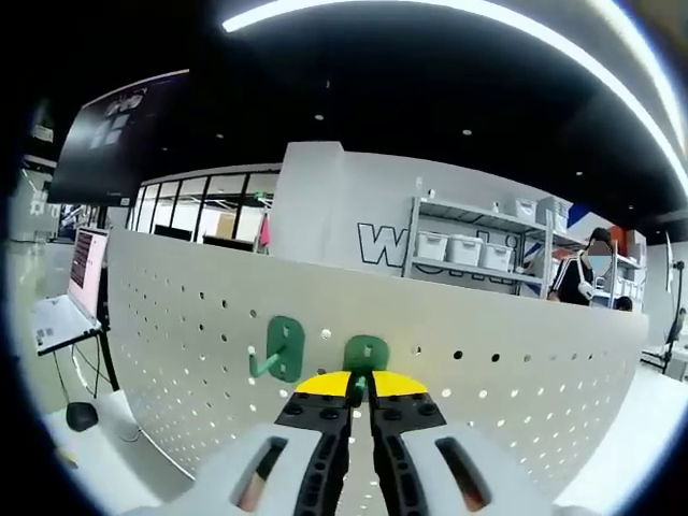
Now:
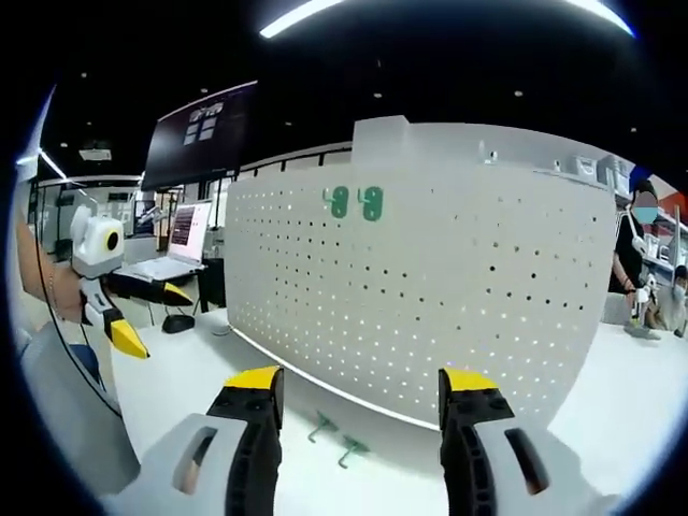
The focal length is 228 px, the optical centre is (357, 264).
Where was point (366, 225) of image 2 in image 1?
hidden
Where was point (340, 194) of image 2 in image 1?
[286, 334]
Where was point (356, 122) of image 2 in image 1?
[289, 143]
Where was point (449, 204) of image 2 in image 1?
[518, 378]
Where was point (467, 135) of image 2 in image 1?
[403, 170]
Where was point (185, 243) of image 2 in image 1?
[81, 285]
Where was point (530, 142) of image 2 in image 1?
[469, 180]
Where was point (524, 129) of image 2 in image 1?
[464, 167]
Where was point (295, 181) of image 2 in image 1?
[189, 267]
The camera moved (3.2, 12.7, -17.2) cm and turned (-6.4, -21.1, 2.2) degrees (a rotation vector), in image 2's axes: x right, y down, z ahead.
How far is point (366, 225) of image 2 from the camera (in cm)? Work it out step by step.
In image 1: hidden, so can't triangulate
Estimated depth ≈ 29.4 cm
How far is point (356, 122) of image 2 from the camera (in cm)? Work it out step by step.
In image 1: (289, 143)
Lens distortion: too large to triangulate
Estimated depth ≈ 279.2 cm
